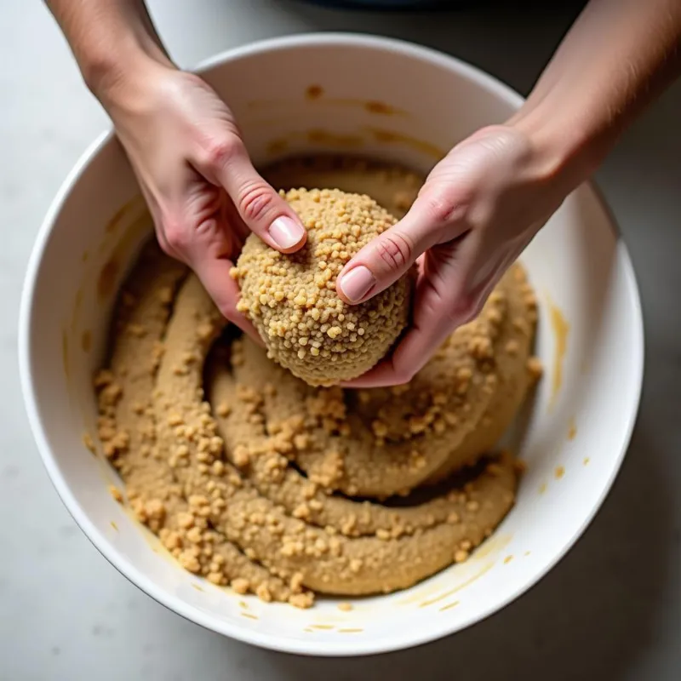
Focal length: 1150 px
For a two-finger grasp, how wide is the dough ball (inches)? ~3.9 inches
How far away from the viewer does the dough ball sit (inches)? ~22.2 inches
